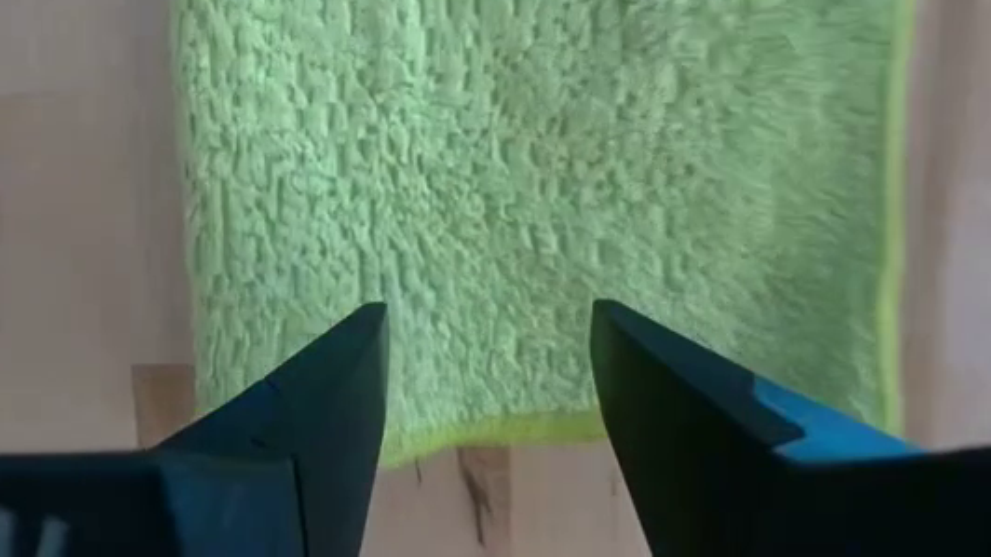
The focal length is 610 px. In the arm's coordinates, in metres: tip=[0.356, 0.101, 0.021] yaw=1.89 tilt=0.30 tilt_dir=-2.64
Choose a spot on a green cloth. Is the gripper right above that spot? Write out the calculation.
Green cloth: pixel (543, 90)
Going straight down, the gripper lands at: (484, 303)
Error right in the picture ~ 0.012 m
Error up in the picture ~ 0.046 m
Picture right, in the arm's axes = (cos(yaw), sin(yaw)) = (cos(1.89), sin(1.89)) = (-0.314, 0.949)
Picture up, in the arm's axes = (-sin(yaw), cos(yaw)) = (-0.949, -0.314)
Move = error right * picture right + error up * picture up = 0.012 * (-0.314, 0.949) + 0.046 * (-0.949, -0.314) = (-0.047, -0.003) m
New position = tip + move = (0.356, 0.101) + (-0.047, -0.003) = (0.309, 0.098) m
Distance to move = sqrt((-0.047)**2 + (-0.003)**2) = 0.047 m
Lined up (within 0.02 m)? 0.047 >= 0.02, so no
